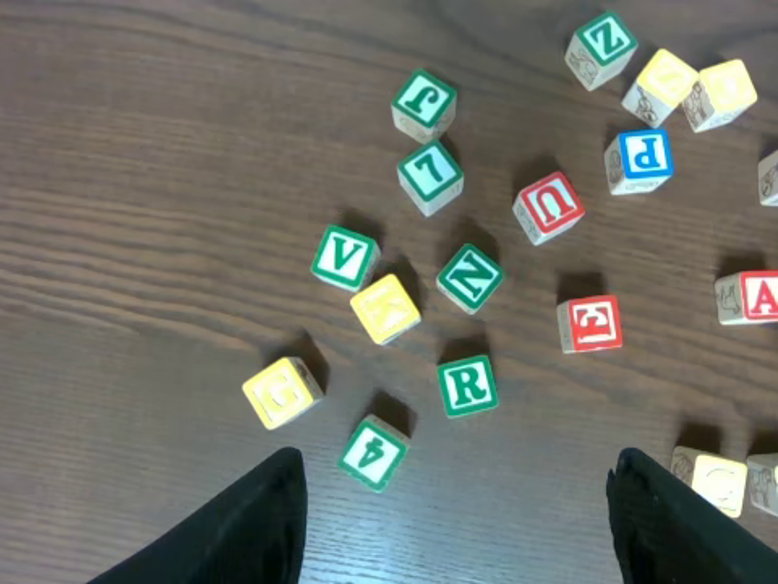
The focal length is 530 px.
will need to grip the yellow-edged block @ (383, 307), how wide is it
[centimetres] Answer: 2.9
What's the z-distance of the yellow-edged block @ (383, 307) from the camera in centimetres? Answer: 30.0
